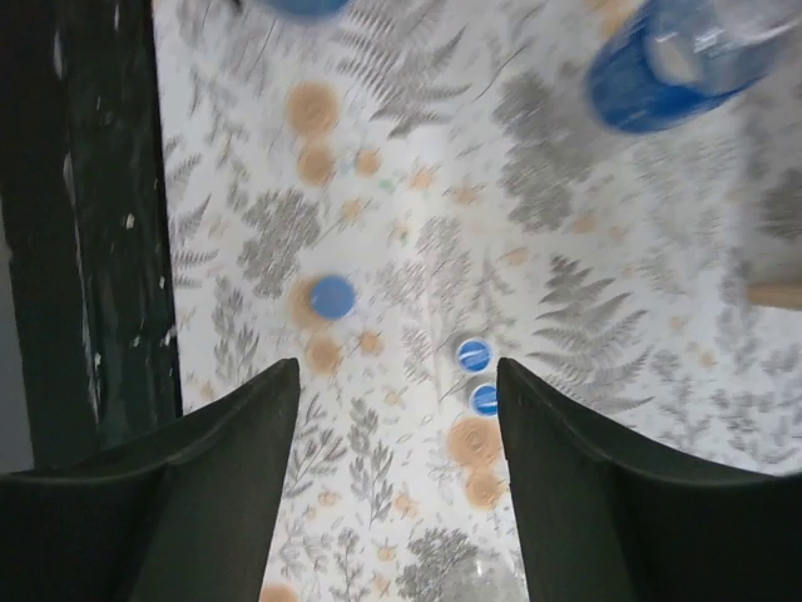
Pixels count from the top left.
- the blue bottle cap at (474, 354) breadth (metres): 0.03
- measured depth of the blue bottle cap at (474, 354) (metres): 0.38
